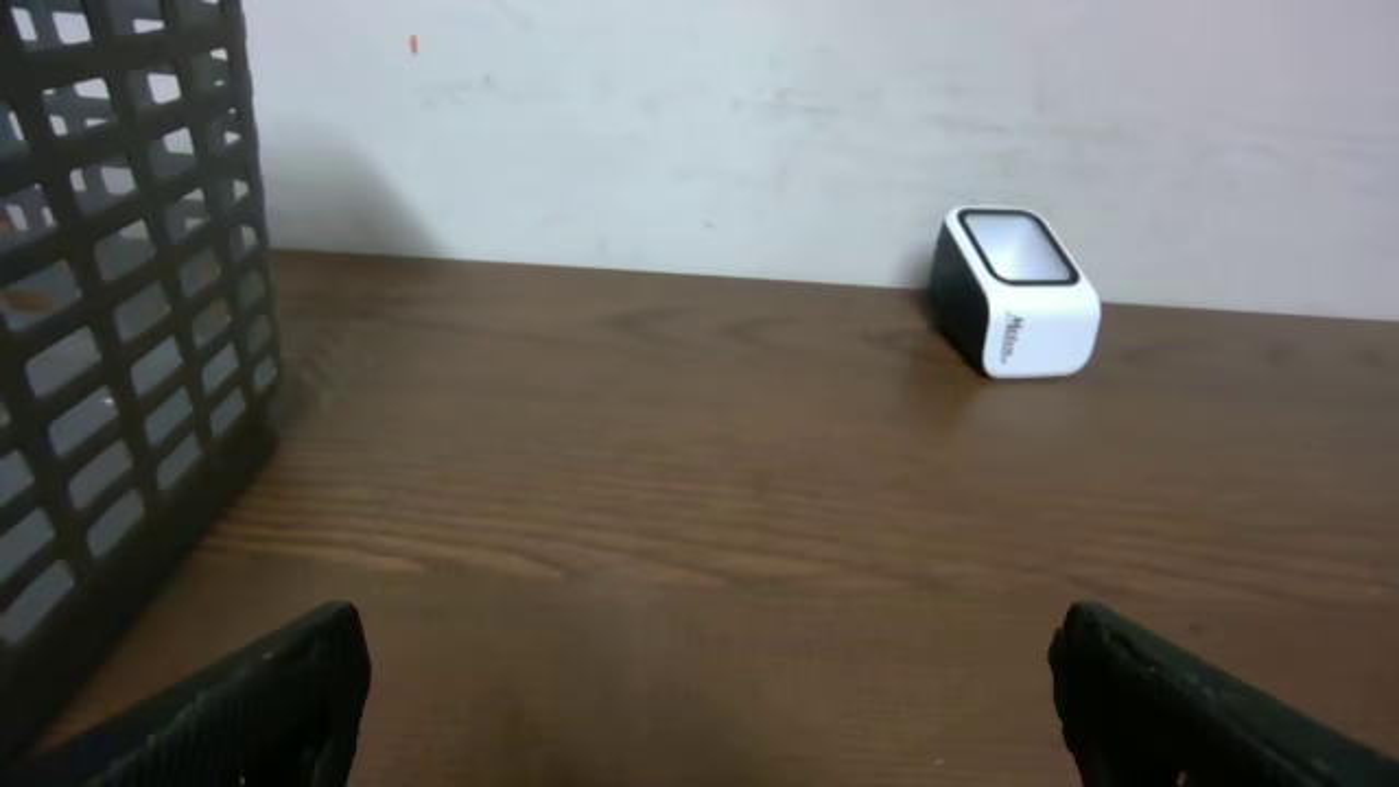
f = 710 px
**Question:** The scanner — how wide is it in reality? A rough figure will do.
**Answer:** roughly 122 mm

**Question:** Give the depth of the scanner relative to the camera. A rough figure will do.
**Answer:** roughly 474 mm

